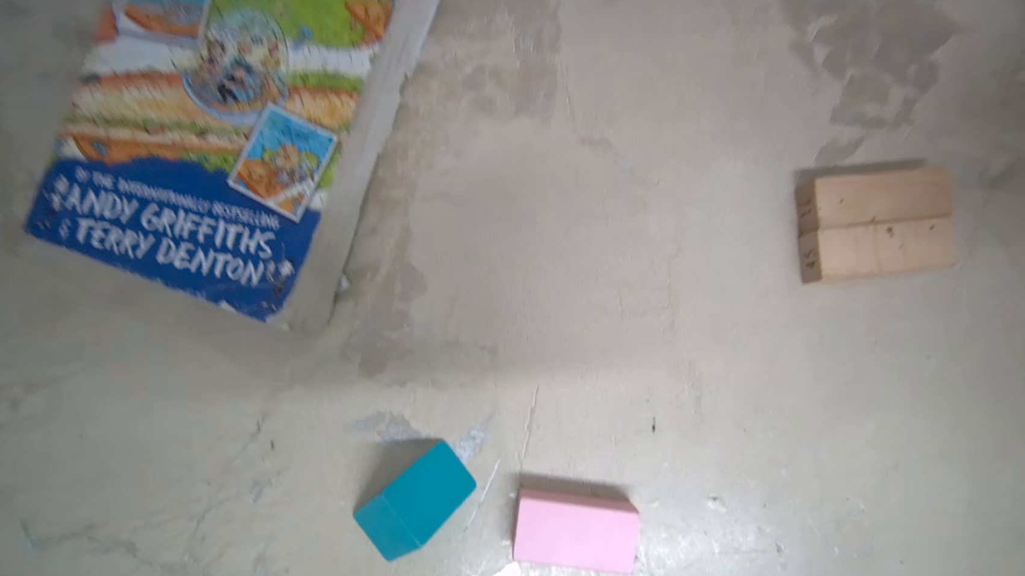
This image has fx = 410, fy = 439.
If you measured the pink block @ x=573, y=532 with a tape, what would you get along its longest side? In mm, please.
60 millimetres
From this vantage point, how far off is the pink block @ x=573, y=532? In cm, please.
19.8 centimetres
